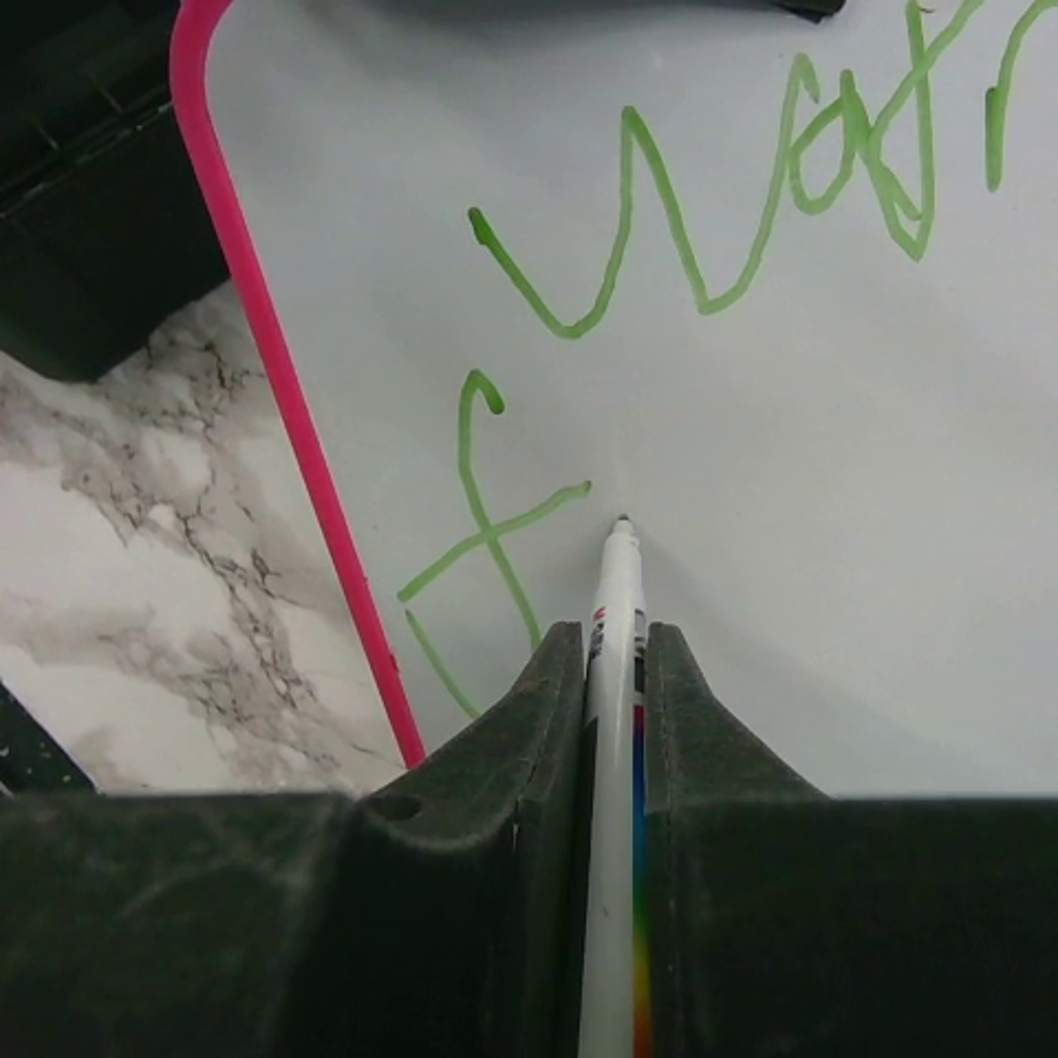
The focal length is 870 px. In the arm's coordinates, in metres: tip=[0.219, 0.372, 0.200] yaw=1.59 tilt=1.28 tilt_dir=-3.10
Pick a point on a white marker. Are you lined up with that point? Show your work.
White marker: pixel (620, 627)
Going straight down, the gripper lands at: (623, 648)
Offset right in the image ≈ 0.000 m
Offset up in the image ≈ 0.001 m
Image right, in the arm's axes = (cos(yaw), sin(yaw)) = (cos(1.59), sin(1.59)) = (-0.019, 1.000)
Image up, in the arm's axes = (-sin(yaw), cos(yaw)) = (-1.000, -0.019)
Move = offset right × image right + offset up × image up = 0.000 × (-0.019, 1.000) + 0.001 × (-1.000, -0.019) = (-0.001, 0.000) m
Goal = tip + move = (0.219, 0.372) + (-0.001, 0.000) = (0.218, 0.372) m
Length of the move = √((-0.001)² + 0.000²) = 0.001 m
Lined up (within 0.02 m)? 0.001 < 0.02, so yes
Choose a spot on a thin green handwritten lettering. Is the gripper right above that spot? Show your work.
Thin green handwritten lettering: pixel (488, 534)
Going straight down, the gripper lands at: (623, 648)
Offset right in the image ≈ -0.032 m
Offset up in the image ≈ 0.033 m
Image right, in the arm's axes = (cos(yaw), sin(yaw)) = (cos(1.59), sin(1.59)) = (-0.019, 1.000)
Image up, in the arm's axes = (-sin(yaw), cos(yaw)) = (-1.000, -0.019)
Move = offset right × image right + offset up × image up = -0.032 × (-0.019, 1.000) + 0.033 × (-1.000, -0.019) = (-0.032, -0.033) m
Goal = tip + move = (0.219, 0.372) + (-0.032, -0.033) = (0.187, 0.339) m
Length of the move = √((-0.032)² + (-0.033)²) = 0.046 m
Lined up (within 0.02 m)? 0.046 ≥ 0.02, so no
